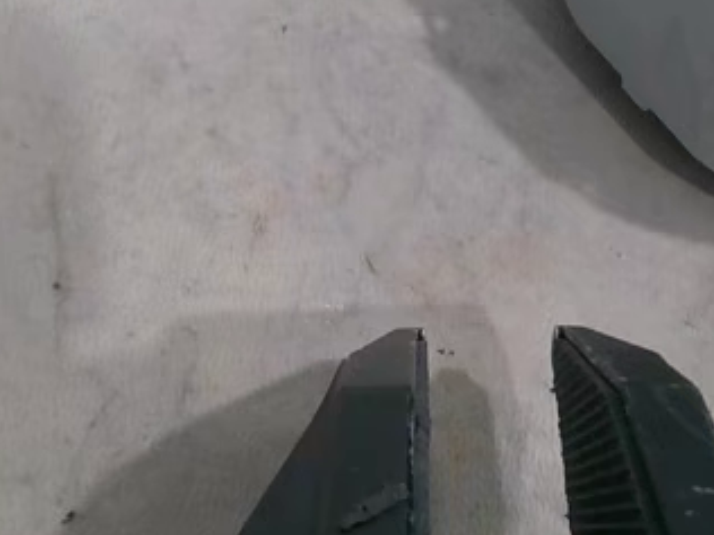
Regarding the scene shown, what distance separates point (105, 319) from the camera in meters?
0.107

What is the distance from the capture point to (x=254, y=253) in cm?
11.5

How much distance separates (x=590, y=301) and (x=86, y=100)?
73 mm

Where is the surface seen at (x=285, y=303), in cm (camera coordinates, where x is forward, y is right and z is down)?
(11.2, -0.9, 0.5)

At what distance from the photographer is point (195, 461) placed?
0.101 m

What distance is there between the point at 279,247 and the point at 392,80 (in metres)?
0.033

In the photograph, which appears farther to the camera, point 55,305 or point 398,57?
point 398,57

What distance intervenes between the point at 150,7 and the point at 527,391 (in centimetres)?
7.6

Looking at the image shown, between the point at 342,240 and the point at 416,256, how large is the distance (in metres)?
0.010

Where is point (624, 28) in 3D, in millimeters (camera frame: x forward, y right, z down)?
(125, 38, -34)

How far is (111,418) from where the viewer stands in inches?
4.02

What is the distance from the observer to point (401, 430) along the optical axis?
0.247ft

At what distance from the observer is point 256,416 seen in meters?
0.105

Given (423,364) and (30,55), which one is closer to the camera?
(423,364)

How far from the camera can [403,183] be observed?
124 mm

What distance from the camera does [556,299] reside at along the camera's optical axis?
119mm

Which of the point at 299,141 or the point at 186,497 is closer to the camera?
the point at 186,497

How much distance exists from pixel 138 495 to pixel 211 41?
6.5 cm

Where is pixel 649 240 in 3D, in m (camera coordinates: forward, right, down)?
(0.127, 0.042, -0.004)

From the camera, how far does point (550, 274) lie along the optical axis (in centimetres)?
12.1

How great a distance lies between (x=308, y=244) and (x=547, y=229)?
0.034 metres
